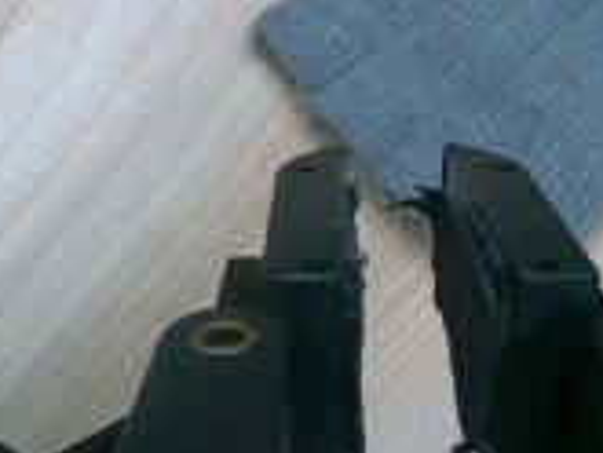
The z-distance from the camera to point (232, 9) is 19.1 cm.
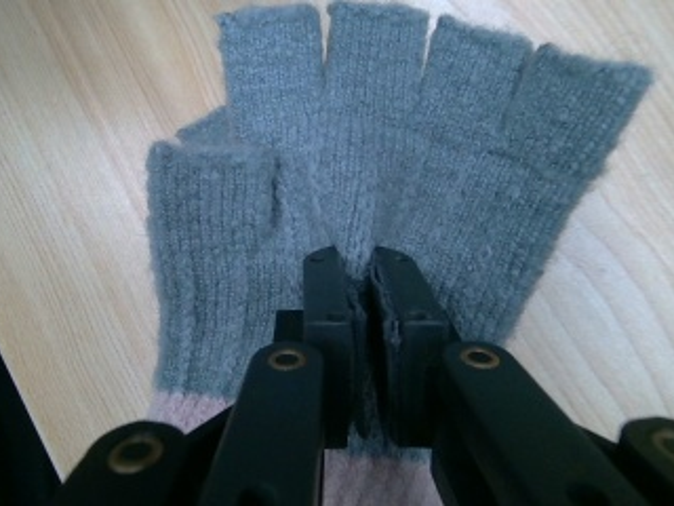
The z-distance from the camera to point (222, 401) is 15.5 cm.
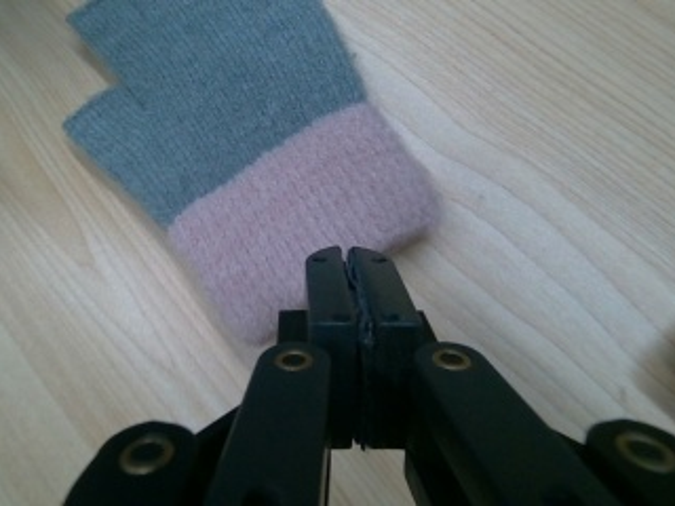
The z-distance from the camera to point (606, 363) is 15.0 cm.
